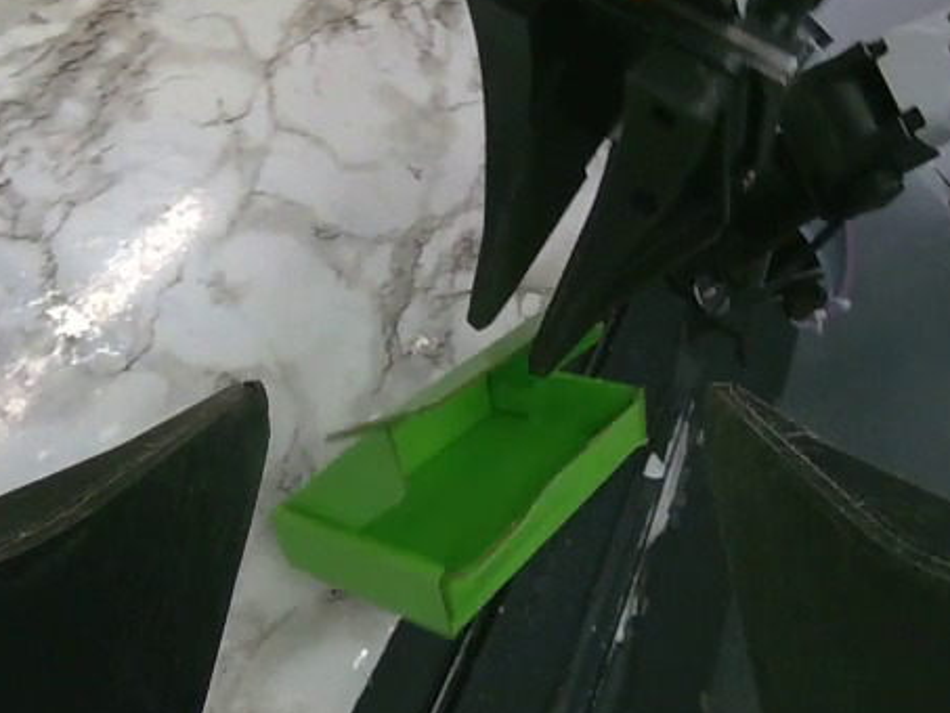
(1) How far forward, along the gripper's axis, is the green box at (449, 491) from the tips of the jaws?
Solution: The remaining forward travel before the fingers are even with the green box at (449, 491) is 5.8 cm.
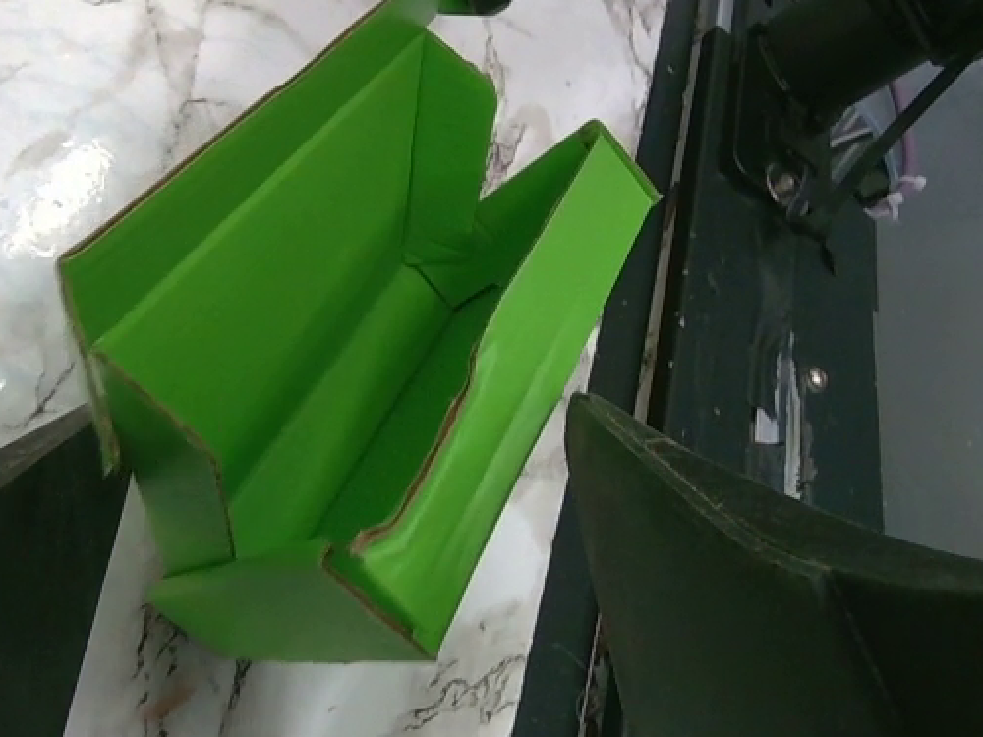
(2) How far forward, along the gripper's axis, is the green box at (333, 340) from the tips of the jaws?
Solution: The remaining forward travel before the fingers are even with the green box at (333, 340) is 4.4 cm.
